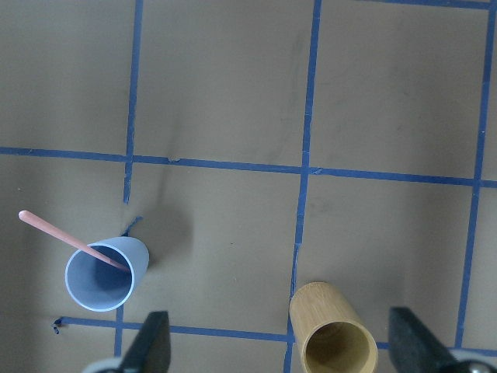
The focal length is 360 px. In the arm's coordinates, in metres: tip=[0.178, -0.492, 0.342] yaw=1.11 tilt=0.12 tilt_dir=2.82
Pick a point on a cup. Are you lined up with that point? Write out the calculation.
Cup: pixel (102, 273)
Going straight down, the gripper lands at: (264, 230)
Offset right in the picture ≈ -0.215 m
Offset up in the picture ≈ -0.048 m
Picture right, in the arm's axes = (cos(yaw), sin(yaw)) = (cos(1.11), sin(1.11)) = (0.445, 0.896)
Picture up, in the arm's axes = (-sin(yaw), cos(yaw)) = (-0.896, 0.445)
Move = offset right × picture right + offset up × picture up = -0.215 × (0.445, 0.896) + (-0.048) × (-0.896, 0.445) = (-0.053, -0.214) m
Goal = tip + move = (0.178, -0.492) + (-0.053, -0.214) = (0.125, -0.706) m
Distance to move = √((-0.053)² + (-0.214)²) = 0.220 m
Lined up (within 0.02 m)? 0.220 ≥ 0.02, so no
